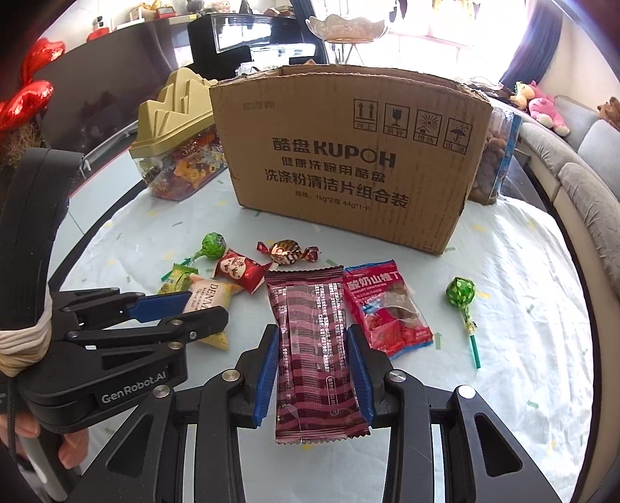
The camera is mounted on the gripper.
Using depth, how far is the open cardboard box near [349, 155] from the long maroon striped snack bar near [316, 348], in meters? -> Around 0.139 meters.
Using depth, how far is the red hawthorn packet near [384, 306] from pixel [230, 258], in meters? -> Around 0.132 meters.
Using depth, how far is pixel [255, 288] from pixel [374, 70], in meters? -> Around 0.273 meters.
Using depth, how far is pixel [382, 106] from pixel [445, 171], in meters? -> Around 0.063 meters.
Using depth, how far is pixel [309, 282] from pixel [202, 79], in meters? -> Around 0.379 meters.
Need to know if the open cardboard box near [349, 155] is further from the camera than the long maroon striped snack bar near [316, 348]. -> Yes.
